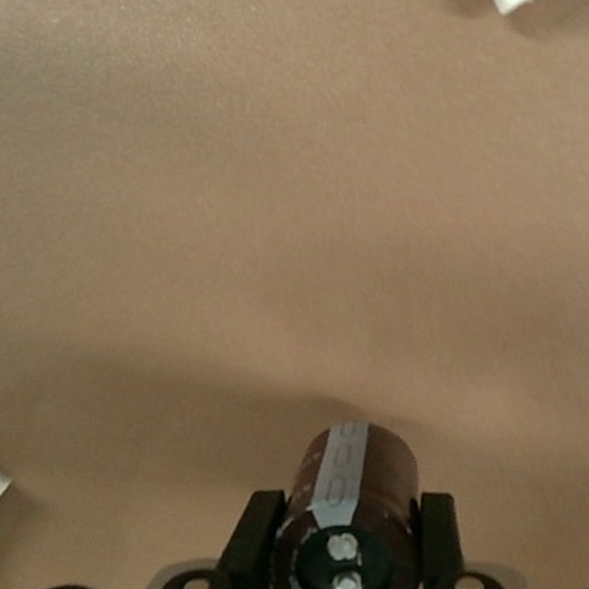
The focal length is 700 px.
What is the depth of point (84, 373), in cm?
18.7
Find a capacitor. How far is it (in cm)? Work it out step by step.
Pixel: (345, 557)
Edge pixels: (280, 527), (414, 527)
Span in the image = 414 - 280 = 134 px
Real span ≈ 2.6 cm
Distance from the camera = focal length · real span / span in the image = 700 · 2.6 / 134 = 13.6 cm
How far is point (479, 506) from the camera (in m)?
0.196
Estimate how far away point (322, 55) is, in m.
0.168
